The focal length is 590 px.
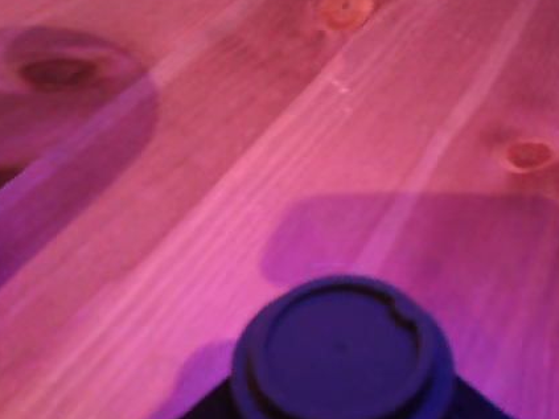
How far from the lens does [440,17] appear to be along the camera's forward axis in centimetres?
23.2

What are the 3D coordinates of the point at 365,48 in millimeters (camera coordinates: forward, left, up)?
(216, -31, 58)

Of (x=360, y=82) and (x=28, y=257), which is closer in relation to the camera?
(x=28, y=257)

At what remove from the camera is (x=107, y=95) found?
192 millimetres

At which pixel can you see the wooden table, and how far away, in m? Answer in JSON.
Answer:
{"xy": [444, 102], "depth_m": 0.200}

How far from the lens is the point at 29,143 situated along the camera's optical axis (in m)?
0.177

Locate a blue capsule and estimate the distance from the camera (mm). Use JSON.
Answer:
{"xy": [342, 369], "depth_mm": 84}

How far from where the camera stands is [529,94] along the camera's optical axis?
20.5 centimetres

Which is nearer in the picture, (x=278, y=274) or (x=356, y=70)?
(x=278, y=274)

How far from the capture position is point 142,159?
176 millimetres

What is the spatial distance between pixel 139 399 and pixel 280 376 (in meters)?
0.059

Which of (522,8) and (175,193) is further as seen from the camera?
(522,8)

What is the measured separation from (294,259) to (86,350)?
0.178 feet

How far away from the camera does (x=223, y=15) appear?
0.224 metres

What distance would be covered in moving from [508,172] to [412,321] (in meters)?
0.109

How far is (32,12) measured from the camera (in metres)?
0.218

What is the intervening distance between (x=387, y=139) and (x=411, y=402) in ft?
0.392

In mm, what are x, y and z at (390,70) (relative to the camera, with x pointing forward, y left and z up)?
(209, -39, 49)

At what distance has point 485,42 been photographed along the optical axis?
0.731 ft
